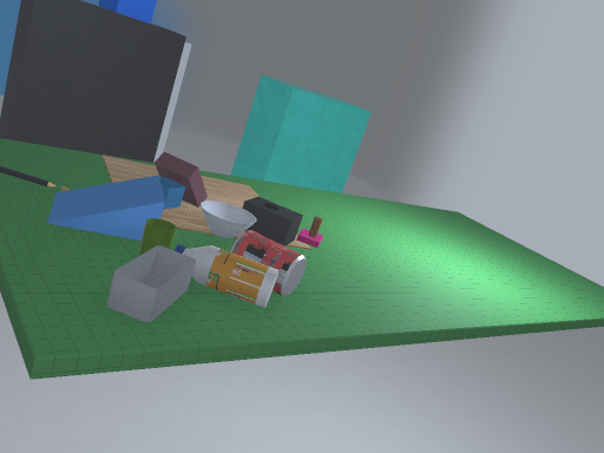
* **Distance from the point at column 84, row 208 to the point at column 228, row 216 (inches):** 12
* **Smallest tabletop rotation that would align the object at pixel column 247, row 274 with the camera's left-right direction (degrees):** 8
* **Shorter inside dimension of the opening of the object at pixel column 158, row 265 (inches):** 2
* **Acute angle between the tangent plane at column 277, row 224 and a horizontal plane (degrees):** 90
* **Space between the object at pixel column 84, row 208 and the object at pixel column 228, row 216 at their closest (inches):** 3
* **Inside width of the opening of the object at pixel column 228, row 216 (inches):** 4
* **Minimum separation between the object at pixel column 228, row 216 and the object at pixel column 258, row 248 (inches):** 3
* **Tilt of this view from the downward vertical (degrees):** 74
